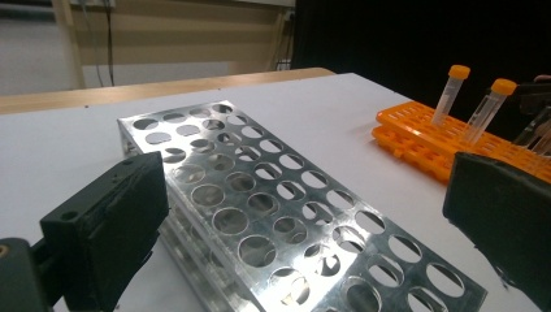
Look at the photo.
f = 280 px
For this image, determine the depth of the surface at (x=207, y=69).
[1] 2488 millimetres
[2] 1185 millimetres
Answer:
1
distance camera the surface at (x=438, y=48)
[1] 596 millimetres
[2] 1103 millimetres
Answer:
2
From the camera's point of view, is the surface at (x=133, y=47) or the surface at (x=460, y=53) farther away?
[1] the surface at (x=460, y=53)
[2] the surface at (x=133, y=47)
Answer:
2
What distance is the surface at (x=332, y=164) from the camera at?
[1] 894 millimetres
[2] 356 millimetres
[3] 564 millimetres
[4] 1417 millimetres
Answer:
2
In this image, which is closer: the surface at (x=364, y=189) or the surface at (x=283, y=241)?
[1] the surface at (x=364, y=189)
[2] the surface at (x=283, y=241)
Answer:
2
